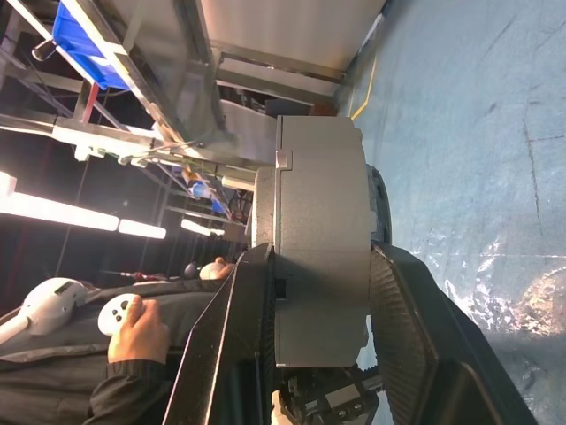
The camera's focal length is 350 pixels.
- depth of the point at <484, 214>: 10.1 in.
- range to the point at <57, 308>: 29.4 in.
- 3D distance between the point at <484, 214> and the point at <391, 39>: 20.3 in.
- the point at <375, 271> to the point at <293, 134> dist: 2.0 in.
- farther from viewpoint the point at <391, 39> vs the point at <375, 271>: The point at <391, 39>.
